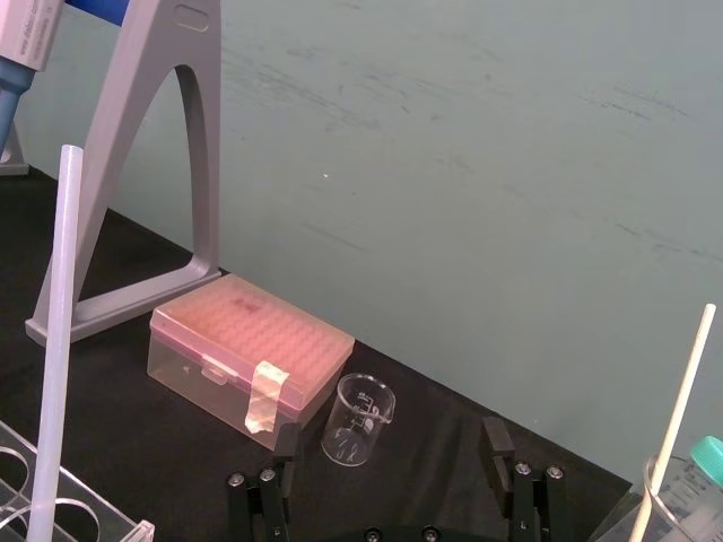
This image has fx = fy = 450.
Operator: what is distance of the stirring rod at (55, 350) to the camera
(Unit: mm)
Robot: I'd say 147mm.
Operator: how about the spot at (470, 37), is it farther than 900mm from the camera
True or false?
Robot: False.
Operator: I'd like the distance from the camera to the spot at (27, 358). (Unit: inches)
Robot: The camera is 11.3in from the spot at (27, 358).
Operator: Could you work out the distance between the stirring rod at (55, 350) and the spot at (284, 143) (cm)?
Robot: About 60.4cm apart.
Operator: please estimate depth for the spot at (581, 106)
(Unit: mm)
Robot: 547mm from the camera.
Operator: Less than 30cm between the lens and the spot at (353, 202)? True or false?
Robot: False.
